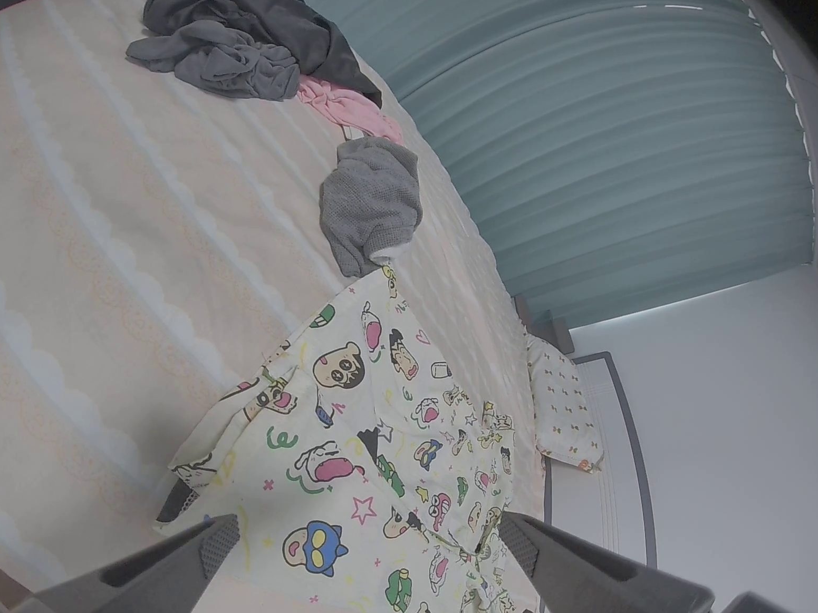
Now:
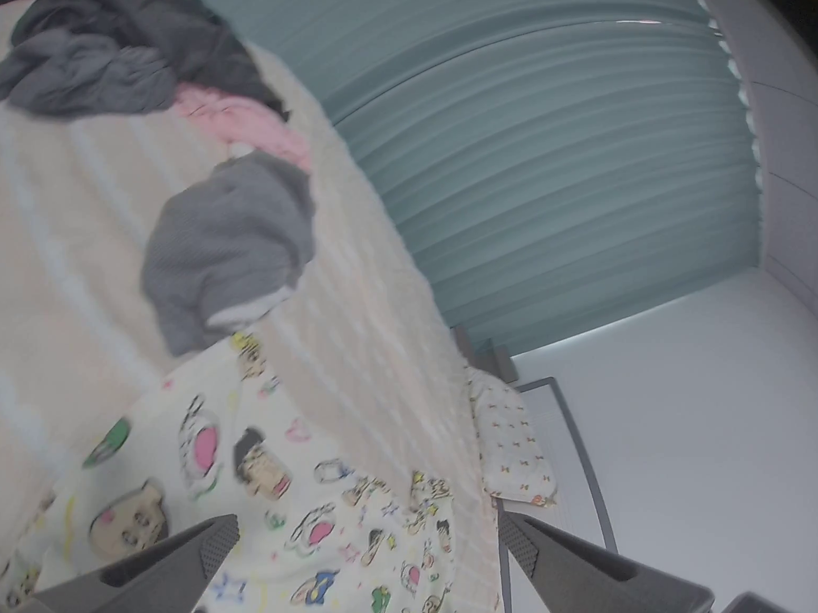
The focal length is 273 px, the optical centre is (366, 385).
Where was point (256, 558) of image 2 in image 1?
[396, 416]
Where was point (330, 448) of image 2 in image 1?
[439, 355]
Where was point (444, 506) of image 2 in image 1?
[507, 437]
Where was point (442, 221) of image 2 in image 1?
[505, 193]
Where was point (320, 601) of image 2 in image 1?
[427, 467]
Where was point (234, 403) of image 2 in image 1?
[386, 311]
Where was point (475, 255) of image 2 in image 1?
[536, 227]
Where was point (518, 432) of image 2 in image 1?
[571, 399]
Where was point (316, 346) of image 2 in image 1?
[420, 287]
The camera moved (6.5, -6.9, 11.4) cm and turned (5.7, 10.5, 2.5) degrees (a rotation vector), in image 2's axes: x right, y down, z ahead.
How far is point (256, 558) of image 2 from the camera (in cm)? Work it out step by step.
Match in image 1: (396, 416)
Lens distortion: too large to triangulate
Depth: about 17.6 cm
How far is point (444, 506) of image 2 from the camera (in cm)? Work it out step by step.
Match in image 1: (507, 437)
Lens distortion: too large to triangulate
Depth: about 48.5 cm
